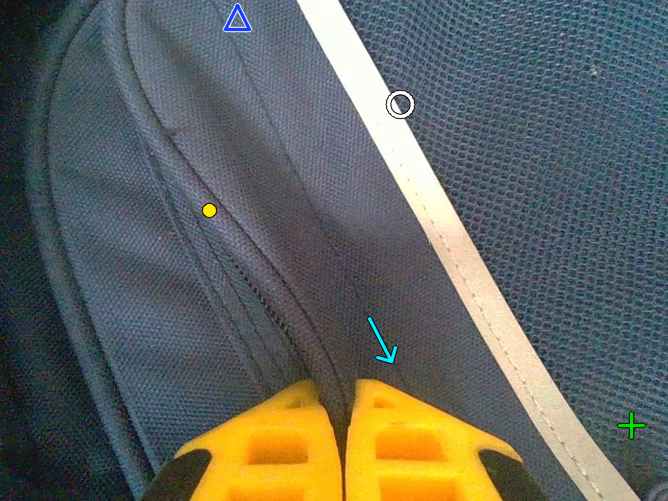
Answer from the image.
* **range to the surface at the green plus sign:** 9.0 centimeters
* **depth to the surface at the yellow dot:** 9.0 centimeters
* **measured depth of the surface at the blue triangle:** 9.9 centimeters
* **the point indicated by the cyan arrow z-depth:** 10.1 centimeters
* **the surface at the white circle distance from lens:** 9.6 centimeters
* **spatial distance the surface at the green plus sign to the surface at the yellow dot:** 10.5 centimeters
